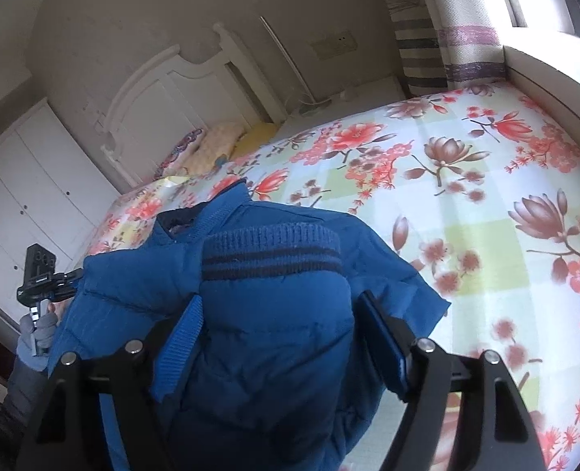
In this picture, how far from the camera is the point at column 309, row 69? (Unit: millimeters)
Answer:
914 mm.
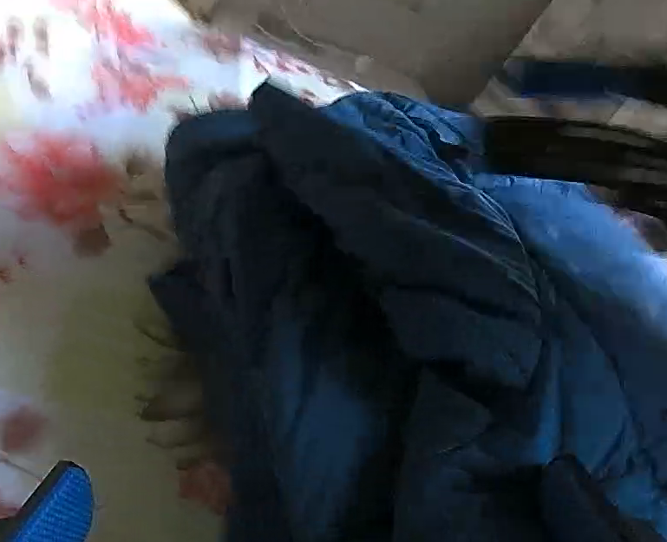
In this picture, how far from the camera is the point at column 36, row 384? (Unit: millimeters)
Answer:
157 mm.
